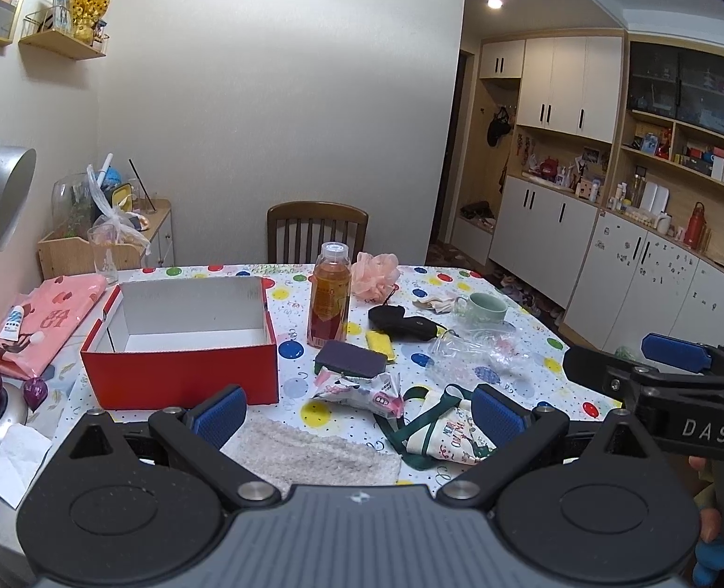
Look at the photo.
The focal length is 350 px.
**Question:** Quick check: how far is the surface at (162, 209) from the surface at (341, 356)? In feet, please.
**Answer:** 3.7

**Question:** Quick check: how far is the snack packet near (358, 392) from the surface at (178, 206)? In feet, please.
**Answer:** 4.1

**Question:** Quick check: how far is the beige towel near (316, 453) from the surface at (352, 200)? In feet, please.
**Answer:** 4.4

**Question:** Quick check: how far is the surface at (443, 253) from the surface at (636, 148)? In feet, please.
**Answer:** 6.7

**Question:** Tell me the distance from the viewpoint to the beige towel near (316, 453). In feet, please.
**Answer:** 1.3

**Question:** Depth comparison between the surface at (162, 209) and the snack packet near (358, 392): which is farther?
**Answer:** surface at (162, 209)

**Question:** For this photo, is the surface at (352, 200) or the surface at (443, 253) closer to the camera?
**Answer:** surface at (352, 200)

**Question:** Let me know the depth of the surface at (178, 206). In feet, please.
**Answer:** 4.3

